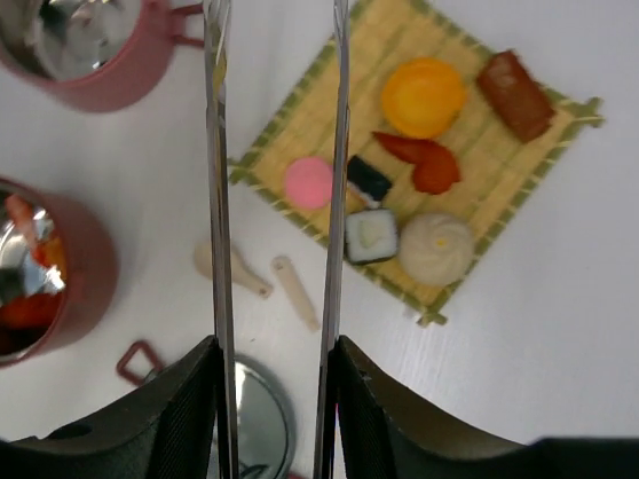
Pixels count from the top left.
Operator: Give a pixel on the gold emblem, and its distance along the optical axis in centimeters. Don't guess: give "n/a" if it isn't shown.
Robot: n/a
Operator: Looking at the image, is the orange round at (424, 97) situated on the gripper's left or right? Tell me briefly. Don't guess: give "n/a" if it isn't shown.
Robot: The orange round at (424, 97)? right.
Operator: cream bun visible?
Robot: Yes
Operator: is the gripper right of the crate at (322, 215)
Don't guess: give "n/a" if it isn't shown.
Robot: n/a
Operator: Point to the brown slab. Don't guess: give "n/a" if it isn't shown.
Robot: (515, 94)
